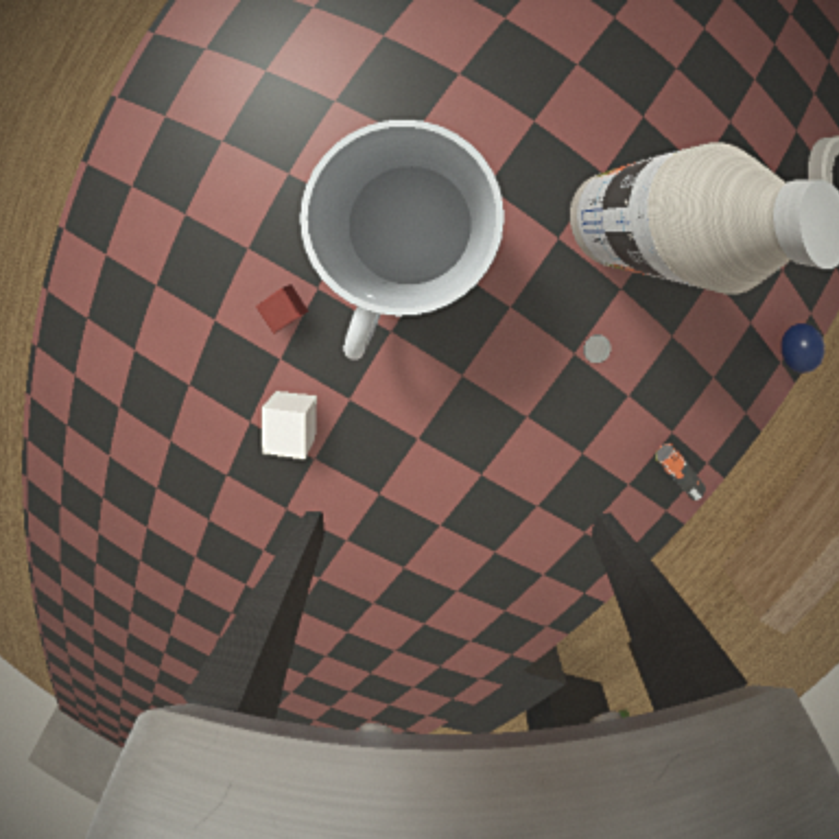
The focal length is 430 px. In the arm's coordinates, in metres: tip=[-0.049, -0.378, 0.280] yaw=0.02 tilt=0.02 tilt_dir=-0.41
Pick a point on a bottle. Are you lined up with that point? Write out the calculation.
Bottle: pixel (708, 219)
Going straight down, the gripper lands at: (441, 360)
Offset right in the picture ≈ 0.094 m
Offset up in the picture ≈ 0.101 m
Picture right, in the arm's axes = (cos(yaw), sin(yaw)) = (cos(0.02), sin(0.02)) = (1.000, 0.020)
Picture up, in the arm's axes = (-sin(yaw), cos(yaw)) = (-0.020, 1.000)
Move = offset right × picture right + offset up × picture up = 0.094 × (1.000, 0.020) + 0.101 × (-0.020, 1.000) = (0.092, 0.103) m
Target = tip + move = (-0.049, -0.378) + (0.092, 0.103) = (0.043, -0.275) m
Length of the move = √(0.092² + 0.103²) = 0.138 m
Lined up (within 0.02 m)? 0.138 ≥ 0.02, so no
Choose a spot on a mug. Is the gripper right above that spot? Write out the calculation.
Mug: pixel (400, 221)
Going straight down, the gripper lands at: (441, 360)
Offset right in the picture ≈ -0.027 m
Offset up in the picture ≈ 0.096 m
Picture right, in the arm's axes = (cos(yaw), sin(yaw)) = (cos(0.02), sin(0.02)) = (1.000, 0.020)
Picture up, in the arm's axes = (-sin(yaw), cos(yaw)) = (-0.020, 1.000)
Move = offset right × picture right + offset up × picture up = -0.027 × (1.000, 0.020) + 0.096 × (-0.020, 1.000) = (-0.029, 0.095) m
Target = tip + move = (-0.049, -0.378) + (-0.029, 0.095) = (-0.078, -0.283) m
Length of the move = √((-0.029)² + 0.095²) = 0.099 m
Lined up (within 0.02 m)? 0.099 ≥ 0.02, so no
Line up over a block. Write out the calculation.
Block: pixel (289, 424)
Going straight down, the gripper lands at: (441, 360)
Offset right in the picture ≈ -0.103 m
Offset up in the picture ≈ -0.035 m
Picture right, in the arm's axes = (cos(yaw), sin(yaw)) = (cos(0.02), sin(0.02)) = (1.000, 0.020)
Picture up, in the arm's axes = (-sin(yaw), cos(yaw)) = (-0.020, 1.000)
Move = offset right × picture right + offset up × picture up = -0.103 × (1.000, 0.020) + (-0.035) × (-0.020, 1.000) = (-0.102, -0.037) m
Target = tip + move = (-0.049, -0.378) + (-0.102, -0.037) = (-0.151, -0.415) m
Length of the move = √((-0.102)² + (-0.037)²) = 0.109 m
Already lined up (within 0.02 m)? 0.109 ≥ 0.02, so no
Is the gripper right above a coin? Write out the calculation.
Coin: pixel (597, 348)
Going straight down, the gripper lands at: (441, 360)
Offset right in the picture ≈ 0.112 m
Offset up in the picture ≈ 0.013 m
Picture right, in the arm's axes = (cos(yaw), sin(yaw)) = (cos(0.02), sin(0.02)) = (1.000, 0.020)
Picture up, in the arm's axes = (-sin(yaw), cos(yaw)) = (-0.020, 1.000)
Move = offset right × picture right + offset up × picture up = 0.112 × (1.000, 0.020) + 0.013 × (-0.020, 1.000) = (0.112, 0.015) m
Target = tip + move = (-0.049, -0.378) + (0.112, 0.015) = (0.063, -0.363) m
Length of the move = √(0.112² + 0.015²) = 0.113 m
Lined up (within 0.02 m)? 0.113 ≥ 0.02, so no
